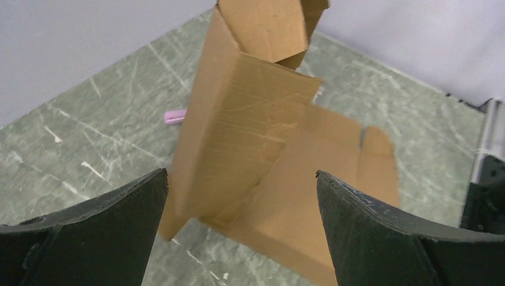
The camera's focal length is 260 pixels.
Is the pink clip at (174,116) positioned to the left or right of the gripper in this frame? left
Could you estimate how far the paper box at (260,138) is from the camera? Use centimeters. 20
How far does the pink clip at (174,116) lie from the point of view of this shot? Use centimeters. 46
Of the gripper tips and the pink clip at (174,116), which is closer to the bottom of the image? the gripper tips
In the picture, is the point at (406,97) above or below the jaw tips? above
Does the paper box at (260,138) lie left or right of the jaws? right
